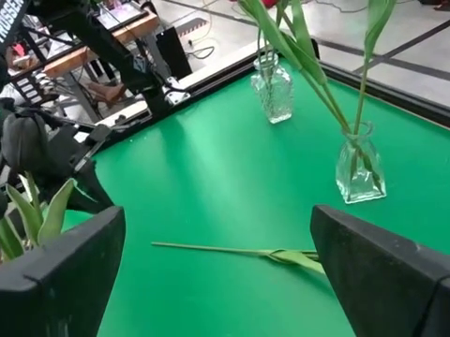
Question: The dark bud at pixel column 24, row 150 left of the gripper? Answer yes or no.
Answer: Yes

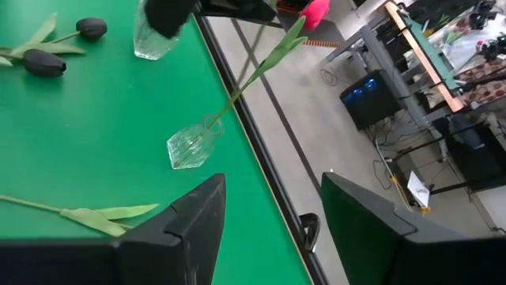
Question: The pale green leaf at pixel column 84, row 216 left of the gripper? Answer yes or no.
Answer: Yes

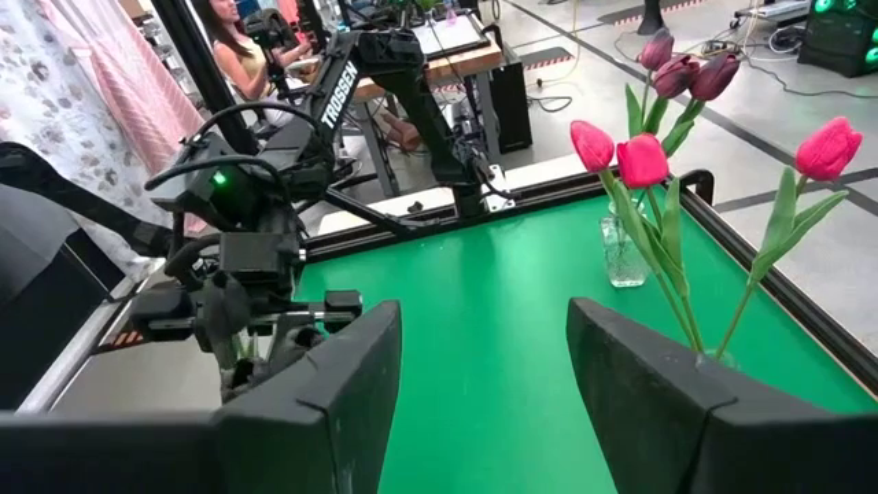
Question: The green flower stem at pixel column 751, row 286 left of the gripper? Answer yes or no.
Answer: No

